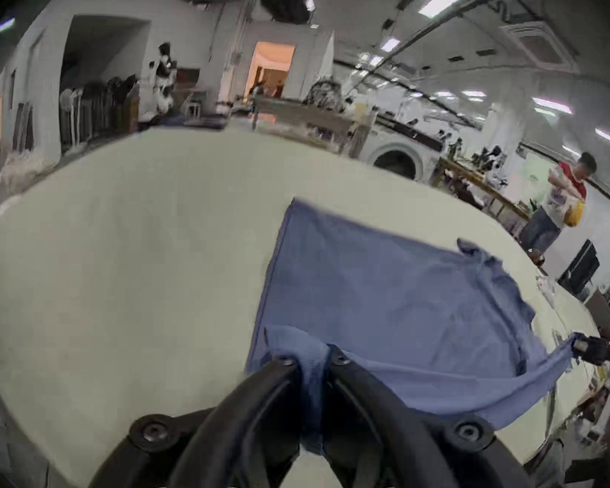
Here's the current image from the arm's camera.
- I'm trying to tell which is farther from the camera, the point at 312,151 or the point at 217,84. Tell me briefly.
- That's the point at 217,84.
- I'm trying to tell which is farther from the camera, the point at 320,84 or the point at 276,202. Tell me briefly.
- That's the point at 320,84.
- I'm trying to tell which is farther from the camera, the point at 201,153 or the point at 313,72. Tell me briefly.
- That's the point at 313,72.
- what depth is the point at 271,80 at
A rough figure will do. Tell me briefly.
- Close to 4.9 m.
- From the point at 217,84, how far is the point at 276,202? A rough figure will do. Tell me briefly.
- Around 6.1 m, point to point.
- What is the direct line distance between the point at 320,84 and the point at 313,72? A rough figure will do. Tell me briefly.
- Around 4.8 m, point to point.
